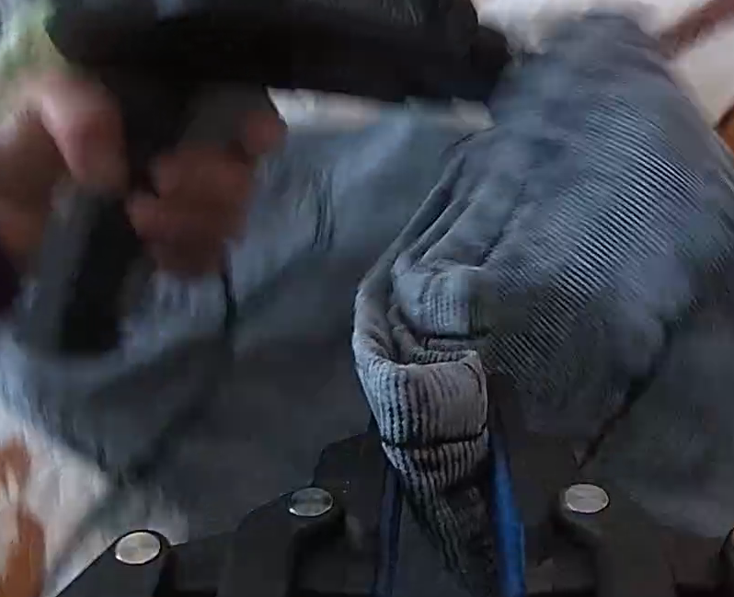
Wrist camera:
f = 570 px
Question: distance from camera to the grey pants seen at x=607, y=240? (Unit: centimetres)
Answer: 12.2

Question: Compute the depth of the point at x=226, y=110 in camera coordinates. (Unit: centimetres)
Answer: 15.6

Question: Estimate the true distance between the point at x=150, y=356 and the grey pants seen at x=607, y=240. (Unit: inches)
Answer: 7.6

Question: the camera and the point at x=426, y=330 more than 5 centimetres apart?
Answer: yes

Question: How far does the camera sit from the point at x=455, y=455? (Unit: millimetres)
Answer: 92

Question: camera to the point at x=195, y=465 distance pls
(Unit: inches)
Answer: 8.0

